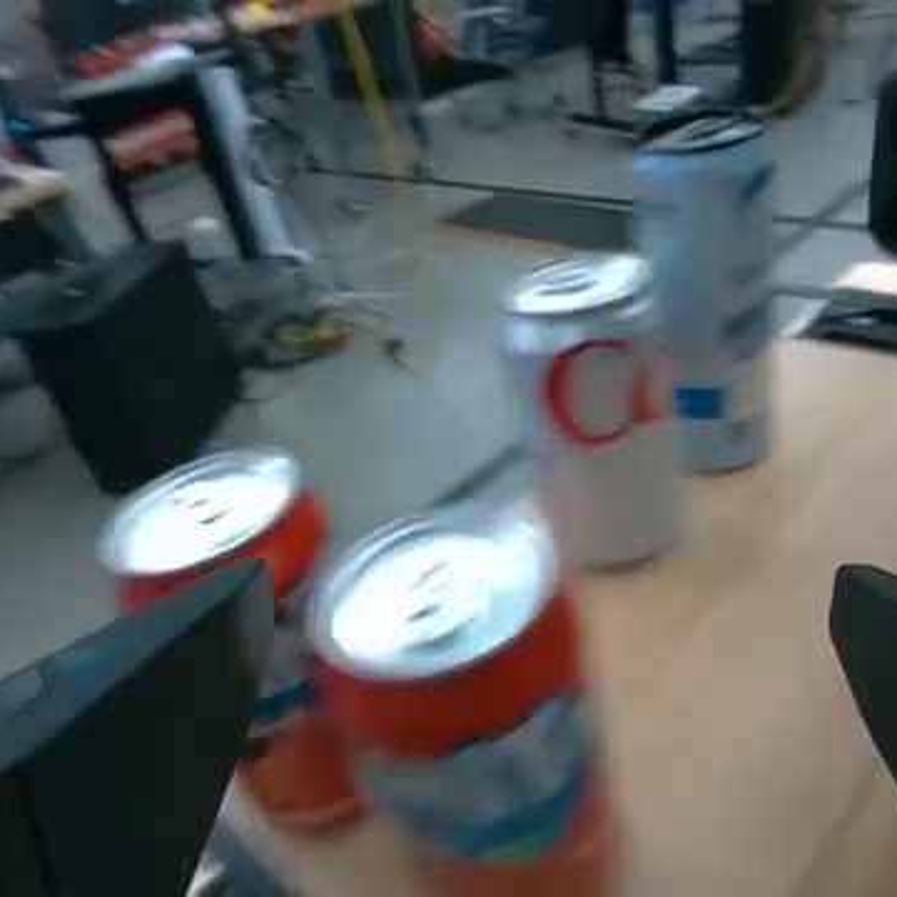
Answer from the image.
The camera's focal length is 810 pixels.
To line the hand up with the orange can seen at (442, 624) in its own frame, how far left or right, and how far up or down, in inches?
Go 0.7 in left and 1.5 in down.

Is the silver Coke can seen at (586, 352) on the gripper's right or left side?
I'd say right.

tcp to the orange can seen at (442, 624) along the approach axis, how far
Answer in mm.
57 mm forward.

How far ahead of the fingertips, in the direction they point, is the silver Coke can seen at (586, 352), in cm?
19.1 cm or so.

